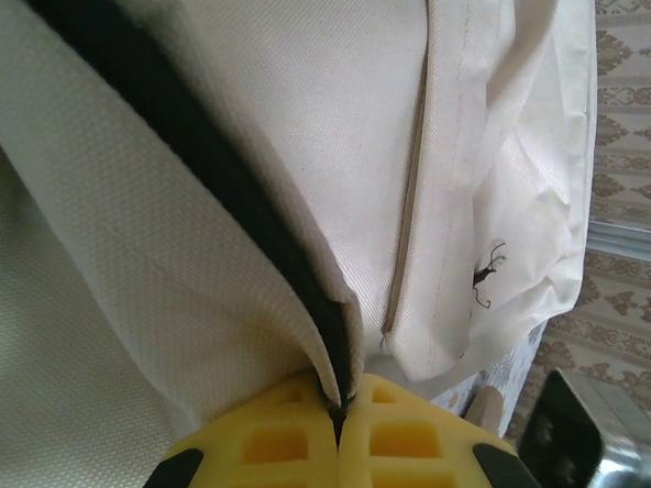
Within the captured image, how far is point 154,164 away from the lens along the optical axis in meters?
0.062

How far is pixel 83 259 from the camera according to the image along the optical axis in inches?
2.75

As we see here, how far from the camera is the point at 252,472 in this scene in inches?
2.30

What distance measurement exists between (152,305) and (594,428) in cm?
12.4

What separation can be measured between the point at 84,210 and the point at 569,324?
88.7 centimetres

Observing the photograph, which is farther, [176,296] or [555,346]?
[555,346]

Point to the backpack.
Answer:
(250,142)

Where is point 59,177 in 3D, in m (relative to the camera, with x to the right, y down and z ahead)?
(-0.039, -0.010, 0.062)

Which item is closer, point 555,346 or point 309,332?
point 309,332

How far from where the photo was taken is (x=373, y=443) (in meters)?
0.065

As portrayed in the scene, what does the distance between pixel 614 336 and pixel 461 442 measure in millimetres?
843

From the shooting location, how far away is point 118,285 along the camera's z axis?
0.073 m

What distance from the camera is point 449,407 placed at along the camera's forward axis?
18.52 inches

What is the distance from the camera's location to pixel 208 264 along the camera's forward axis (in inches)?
2.82

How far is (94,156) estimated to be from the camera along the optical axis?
60 mm

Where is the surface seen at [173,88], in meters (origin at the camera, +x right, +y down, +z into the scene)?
(-0.022, -0.022, 0.061)

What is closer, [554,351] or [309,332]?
[309,332]
